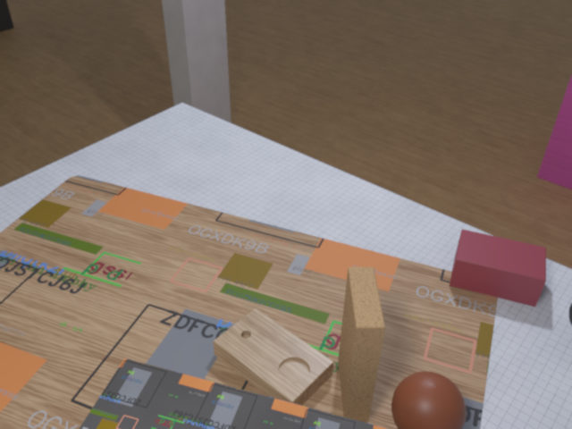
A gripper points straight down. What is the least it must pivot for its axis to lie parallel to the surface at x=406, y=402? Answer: Approximately 38°.
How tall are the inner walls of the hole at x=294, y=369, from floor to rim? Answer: Approximately 3 mm.
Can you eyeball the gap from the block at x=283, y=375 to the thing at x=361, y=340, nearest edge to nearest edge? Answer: Approximately 7 mm.
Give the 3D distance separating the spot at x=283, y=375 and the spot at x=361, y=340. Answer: Approximately 114 mm.
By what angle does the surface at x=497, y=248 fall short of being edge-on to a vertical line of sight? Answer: Approximately 90°.
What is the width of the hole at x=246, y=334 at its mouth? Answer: Approximately 10 mm.
